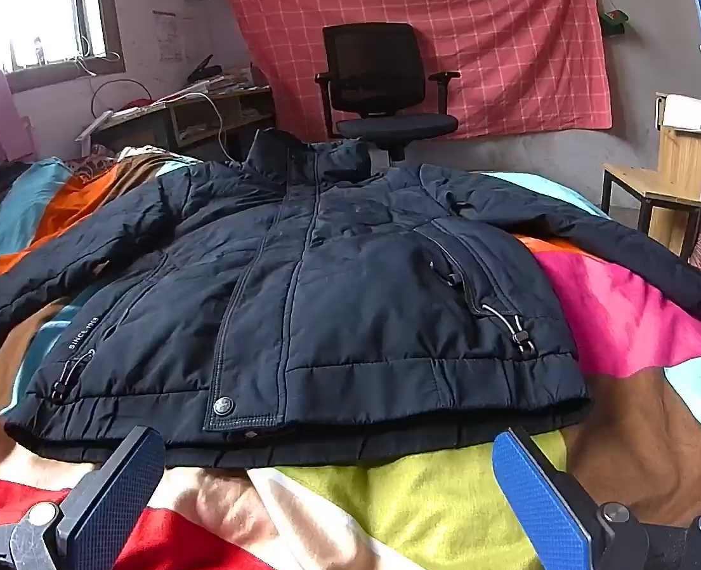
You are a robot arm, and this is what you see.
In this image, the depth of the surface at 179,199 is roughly 24.5 inches.
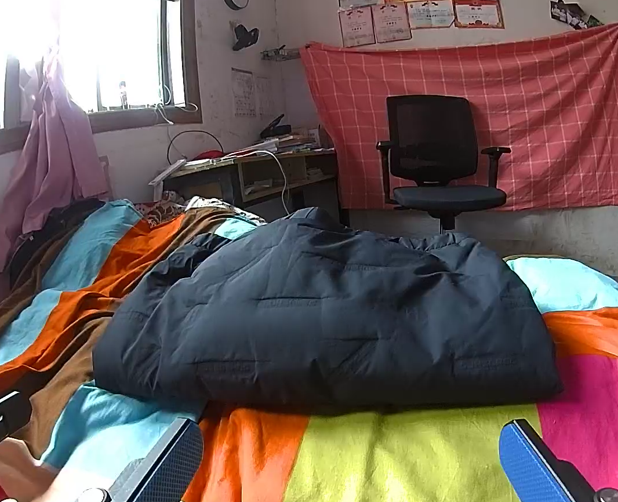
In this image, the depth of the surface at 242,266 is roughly 15.9 inches.
